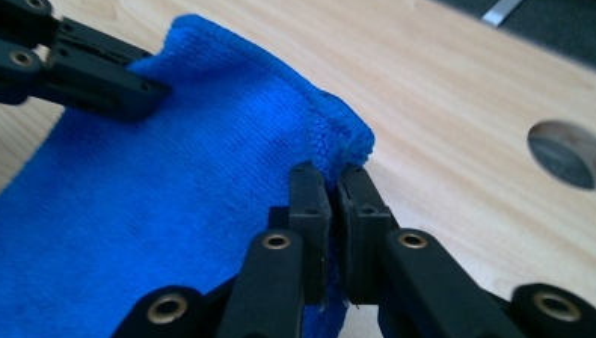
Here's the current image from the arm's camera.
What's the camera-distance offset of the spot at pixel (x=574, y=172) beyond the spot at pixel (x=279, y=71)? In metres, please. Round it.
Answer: 0.06 m
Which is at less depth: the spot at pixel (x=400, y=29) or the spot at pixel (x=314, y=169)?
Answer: the spot at pixel (x=314, y=169)
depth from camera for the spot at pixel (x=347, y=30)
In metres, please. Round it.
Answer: 0.24 m
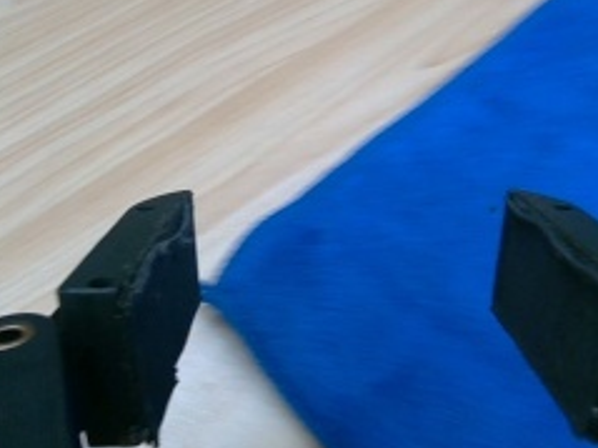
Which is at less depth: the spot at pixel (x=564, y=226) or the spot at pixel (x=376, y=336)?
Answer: the spot at pixel (x=564, y=226)
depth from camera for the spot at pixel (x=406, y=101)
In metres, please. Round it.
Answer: 0.21 m
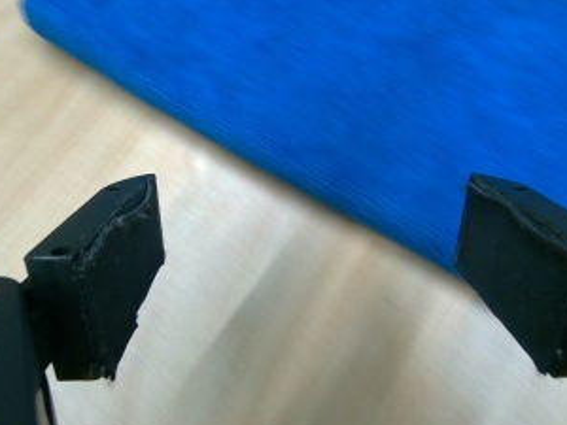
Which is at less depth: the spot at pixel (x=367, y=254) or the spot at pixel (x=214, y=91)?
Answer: the spot at pixel (x=367, y=254)
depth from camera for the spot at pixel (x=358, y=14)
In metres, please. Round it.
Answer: 0.17 m
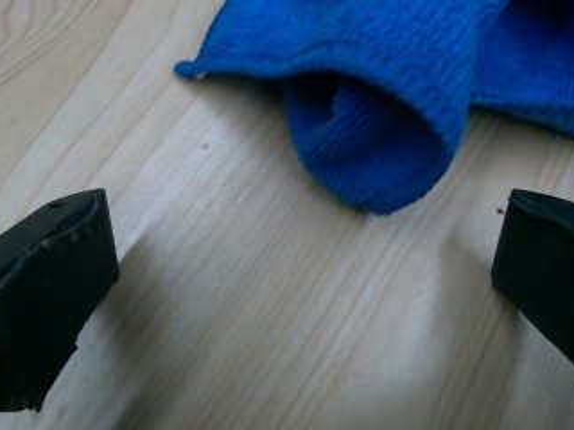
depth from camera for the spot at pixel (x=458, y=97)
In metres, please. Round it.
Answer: 0.08 m
